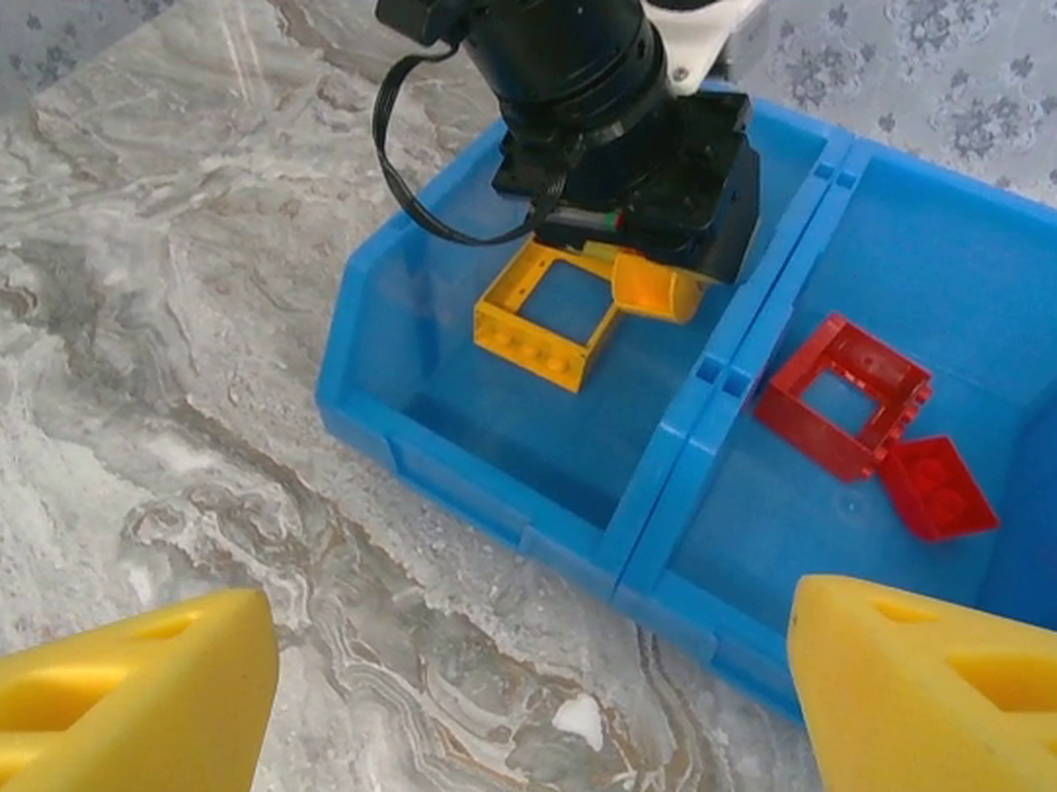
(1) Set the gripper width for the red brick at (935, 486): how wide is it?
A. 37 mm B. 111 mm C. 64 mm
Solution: A.
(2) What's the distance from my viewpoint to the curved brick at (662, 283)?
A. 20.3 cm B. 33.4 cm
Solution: B.
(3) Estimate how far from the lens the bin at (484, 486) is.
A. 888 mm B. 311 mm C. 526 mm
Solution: B.
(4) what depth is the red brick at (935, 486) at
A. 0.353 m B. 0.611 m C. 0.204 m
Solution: A.
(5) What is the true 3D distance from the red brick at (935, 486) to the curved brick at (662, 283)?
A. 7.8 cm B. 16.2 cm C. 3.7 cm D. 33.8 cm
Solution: B.
